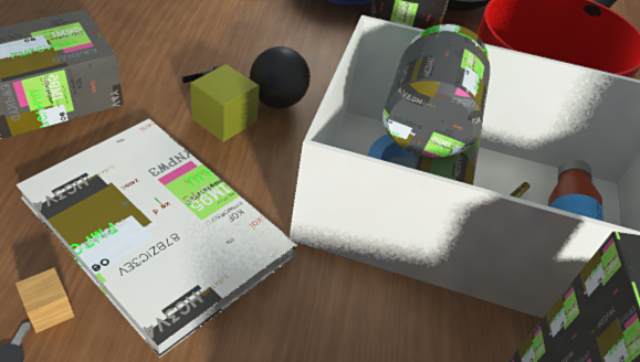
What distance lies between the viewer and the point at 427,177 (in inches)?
17.16

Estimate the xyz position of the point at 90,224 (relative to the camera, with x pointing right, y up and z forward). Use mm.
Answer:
(-199, -38, 490)

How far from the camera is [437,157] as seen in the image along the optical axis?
50.7cm

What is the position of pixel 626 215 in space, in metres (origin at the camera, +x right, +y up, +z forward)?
(0.293, -0.034, 0.589)

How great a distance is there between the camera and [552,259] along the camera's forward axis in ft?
1.505

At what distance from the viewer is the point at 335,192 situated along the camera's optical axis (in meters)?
0.473

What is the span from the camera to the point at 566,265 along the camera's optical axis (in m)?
0.459

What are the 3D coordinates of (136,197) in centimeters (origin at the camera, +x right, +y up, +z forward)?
(-16.7, -1.5, 51.8)

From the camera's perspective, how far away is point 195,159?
56.1 cm

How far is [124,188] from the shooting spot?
1.718 feet

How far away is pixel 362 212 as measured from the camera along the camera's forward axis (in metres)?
0.480

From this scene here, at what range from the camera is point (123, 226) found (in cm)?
49.3
